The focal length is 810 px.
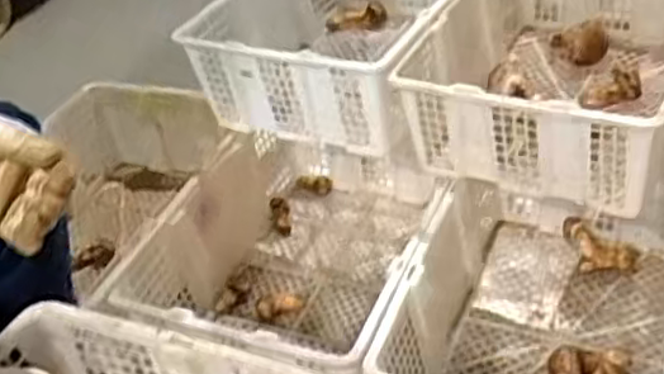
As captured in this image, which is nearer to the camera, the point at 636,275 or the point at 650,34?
the point at 636,275

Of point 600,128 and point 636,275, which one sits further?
point 636,275

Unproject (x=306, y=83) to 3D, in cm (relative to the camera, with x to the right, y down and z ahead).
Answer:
(-3.5, -14.0, 108.8)

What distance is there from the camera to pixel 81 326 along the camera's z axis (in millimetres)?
696

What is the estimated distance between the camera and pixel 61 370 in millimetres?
722

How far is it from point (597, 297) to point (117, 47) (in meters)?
1.455

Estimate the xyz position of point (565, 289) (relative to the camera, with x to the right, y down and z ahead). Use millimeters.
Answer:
(332, 146, 1135)

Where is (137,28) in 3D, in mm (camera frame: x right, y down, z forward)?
(-507, -415, 2128)

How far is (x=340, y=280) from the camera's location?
3.990 ft

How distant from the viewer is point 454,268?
1182 millimetres

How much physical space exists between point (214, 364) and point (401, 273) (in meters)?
0.385

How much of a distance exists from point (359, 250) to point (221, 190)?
0.232 metres

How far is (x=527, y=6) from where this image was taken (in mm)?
1357

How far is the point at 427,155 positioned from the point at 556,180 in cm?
17.9

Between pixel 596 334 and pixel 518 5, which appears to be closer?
pixel 596 334

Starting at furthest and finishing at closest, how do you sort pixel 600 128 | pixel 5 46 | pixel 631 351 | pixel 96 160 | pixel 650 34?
pixel 5 46, pixel 96 160, pixel 650 34, pixel 631 351, pixel 600 128

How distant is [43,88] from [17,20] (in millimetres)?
173

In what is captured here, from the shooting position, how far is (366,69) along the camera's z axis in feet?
3.278

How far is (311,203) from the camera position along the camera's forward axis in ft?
4.426

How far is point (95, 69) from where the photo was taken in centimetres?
209.8

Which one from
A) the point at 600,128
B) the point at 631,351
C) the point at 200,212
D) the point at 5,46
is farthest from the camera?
the point at 5,46

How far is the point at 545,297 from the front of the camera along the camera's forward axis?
1142 millimetres

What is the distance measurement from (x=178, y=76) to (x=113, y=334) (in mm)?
1578
